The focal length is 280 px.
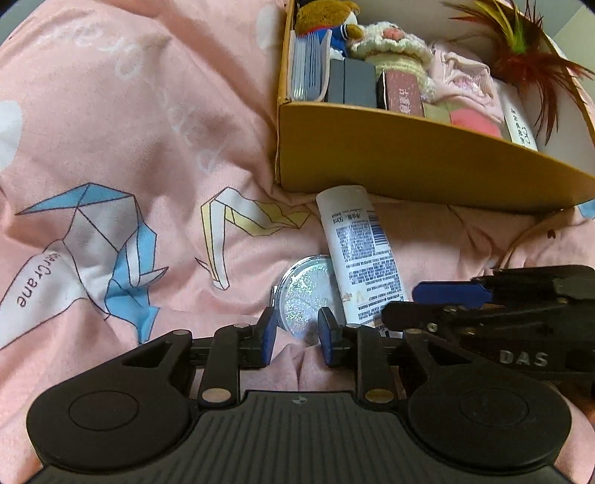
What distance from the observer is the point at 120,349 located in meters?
0.106

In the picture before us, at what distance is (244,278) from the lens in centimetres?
18.5

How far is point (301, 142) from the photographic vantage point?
145mm

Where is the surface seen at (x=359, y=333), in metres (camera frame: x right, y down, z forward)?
(0.022, 0.031, 0.097)

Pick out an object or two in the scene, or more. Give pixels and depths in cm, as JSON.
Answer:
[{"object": "round glittery silver compact", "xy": [303, 297], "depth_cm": 18.7}, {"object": "mustard-yellow cardboard box", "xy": [409, 159], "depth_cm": 15.3}, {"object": "pink crane-printed quilt", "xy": [111, 149], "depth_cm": 10.9}]

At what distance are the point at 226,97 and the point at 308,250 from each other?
12.3 cm

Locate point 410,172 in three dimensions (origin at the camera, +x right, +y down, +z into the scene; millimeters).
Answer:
(75, -51, 171)

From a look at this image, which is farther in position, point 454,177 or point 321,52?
point 454,177

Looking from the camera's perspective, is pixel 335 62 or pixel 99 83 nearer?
pixel 99 83

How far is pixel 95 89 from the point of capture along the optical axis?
91mm

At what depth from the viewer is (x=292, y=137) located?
0.139 metres

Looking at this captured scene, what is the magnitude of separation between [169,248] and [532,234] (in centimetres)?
31.9

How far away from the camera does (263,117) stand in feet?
0.613

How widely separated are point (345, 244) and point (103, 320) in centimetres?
14.9

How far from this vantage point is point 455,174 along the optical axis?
0.163m

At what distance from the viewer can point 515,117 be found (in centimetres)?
21.4

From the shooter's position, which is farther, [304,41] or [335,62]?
[335,62]
